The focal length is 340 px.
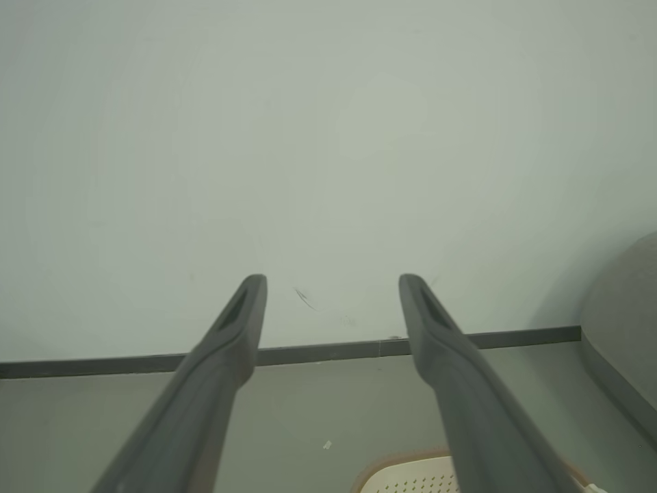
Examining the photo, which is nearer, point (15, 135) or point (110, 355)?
point (15, 135)

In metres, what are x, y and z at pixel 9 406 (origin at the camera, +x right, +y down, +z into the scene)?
(-0.607, 0.305, 0.626)

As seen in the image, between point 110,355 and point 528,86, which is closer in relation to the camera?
point 528,86

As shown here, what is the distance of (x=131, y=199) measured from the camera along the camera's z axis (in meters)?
0.562

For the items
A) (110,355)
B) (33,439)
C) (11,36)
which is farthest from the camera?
(110,355)

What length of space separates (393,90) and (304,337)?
1.720ft

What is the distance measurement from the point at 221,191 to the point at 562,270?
685 mm

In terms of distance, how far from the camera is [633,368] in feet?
1.725

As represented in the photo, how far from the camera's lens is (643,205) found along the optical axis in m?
0.587

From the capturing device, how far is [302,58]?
1.502 feet

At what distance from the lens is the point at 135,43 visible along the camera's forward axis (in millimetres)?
443

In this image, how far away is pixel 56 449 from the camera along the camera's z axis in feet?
1.842

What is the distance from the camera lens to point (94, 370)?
703 mm

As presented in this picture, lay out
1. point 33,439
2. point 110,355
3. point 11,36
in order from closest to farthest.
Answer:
1. point 11,36
2. point 33,439
3. point 110,355

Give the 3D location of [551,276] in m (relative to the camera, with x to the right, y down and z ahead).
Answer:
(0.467, 0.064, 0.674)

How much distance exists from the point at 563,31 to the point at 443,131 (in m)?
0.212

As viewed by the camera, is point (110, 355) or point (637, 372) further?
point (110, 355)

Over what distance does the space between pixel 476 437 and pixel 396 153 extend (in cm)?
51.4

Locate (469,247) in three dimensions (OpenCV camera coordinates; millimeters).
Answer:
(271, 2, 630)

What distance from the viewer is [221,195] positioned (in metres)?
0.563

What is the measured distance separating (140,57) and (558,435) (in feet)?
2.926

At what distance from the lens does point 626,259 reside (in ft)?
1.813

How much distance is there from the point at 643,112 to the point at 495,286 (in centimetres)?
39.2
